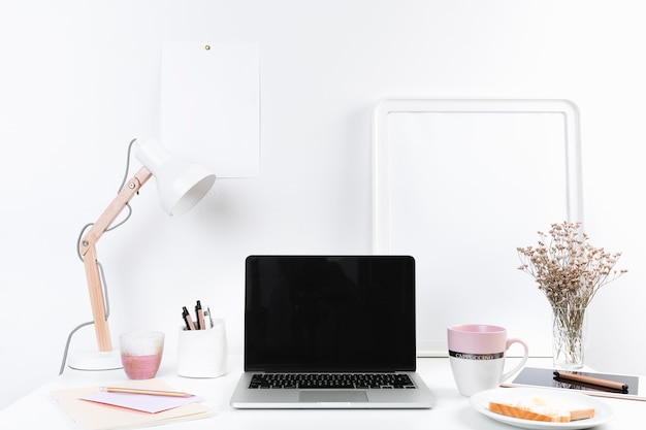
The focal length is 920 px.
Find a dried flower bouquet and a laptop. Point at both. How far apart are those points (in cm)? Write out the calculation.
Dried flower bouquet: at (569, 283), depth ≈ 159.6 cm
Laptop: at (329, 332), depth ≈ 162.4 cm
Offset across the image ≈ 42.5 cm
Depth offset = 162.4 - 159.6 = 2.8 cm
Total distance = √(offset across the image² + depth offset²) = √(42.5² + 2.8²) = 42.6 cm
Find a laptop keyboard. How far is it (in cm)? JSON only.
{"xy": [331, 382], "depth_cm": 154.2}
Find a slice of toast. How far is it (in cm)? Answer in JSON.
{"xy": [543, 409], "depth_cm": 134.6}
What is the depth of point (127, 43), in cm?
182.9
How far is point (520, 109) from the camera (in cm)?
181.0
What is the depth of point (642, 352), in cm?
182.1
